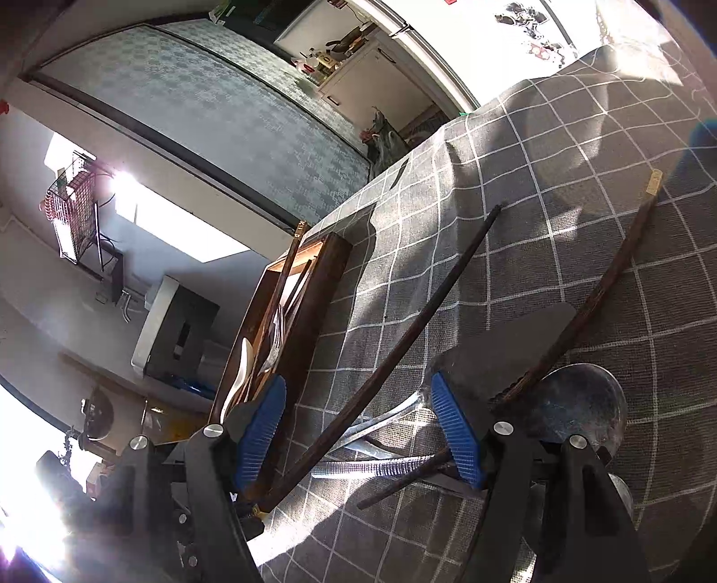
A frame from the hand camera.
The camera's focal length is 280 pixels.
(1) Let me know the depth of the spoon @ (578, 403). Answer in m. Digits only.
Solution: 0.076
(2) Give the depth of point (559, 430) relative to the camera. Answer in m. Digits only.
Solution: 0.077
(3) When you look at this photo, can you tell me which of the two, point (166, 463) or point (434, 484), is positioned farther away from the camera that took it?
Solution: point (434, 484)
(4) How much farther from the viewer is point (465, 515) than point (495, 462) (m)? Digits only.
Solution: 0.024
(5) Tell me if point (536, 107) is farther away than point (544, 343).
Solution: yes
